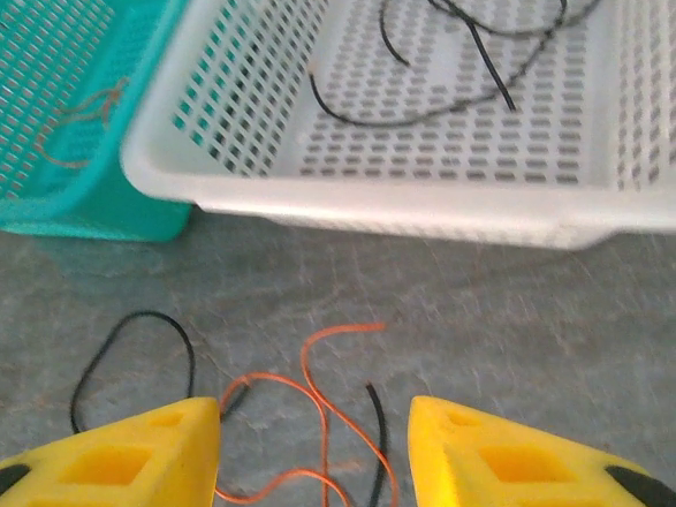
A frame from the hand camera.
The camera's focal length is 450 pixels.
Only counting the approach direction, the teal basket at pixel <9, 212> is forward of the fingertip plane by 5.9 inches.
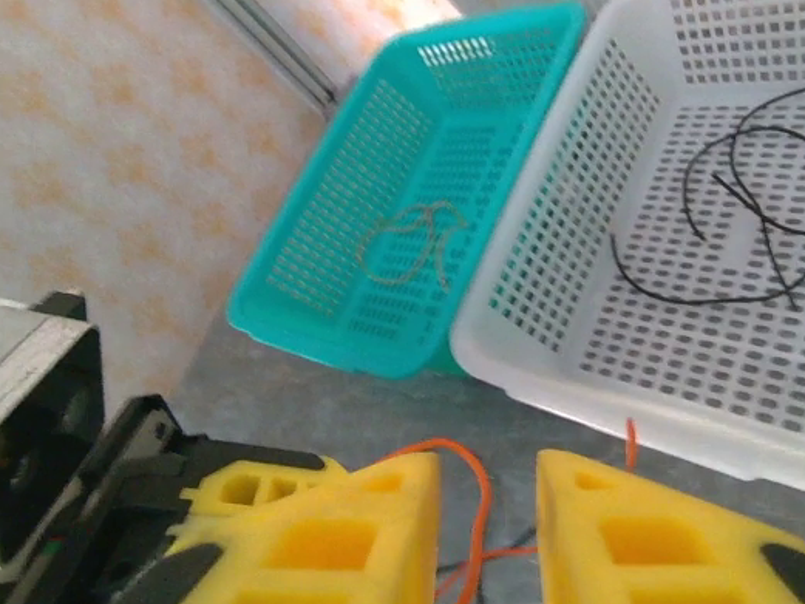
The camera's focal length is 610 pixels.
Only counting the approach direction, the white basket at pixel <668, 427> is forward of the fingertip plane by 6.4 inches.
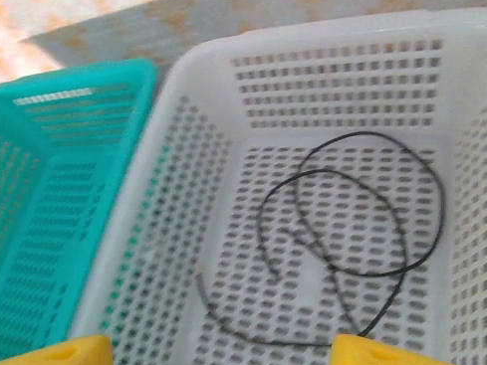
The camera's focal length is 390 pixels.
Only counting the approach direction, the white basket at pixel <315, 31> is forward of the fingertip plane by 10.4 inches.
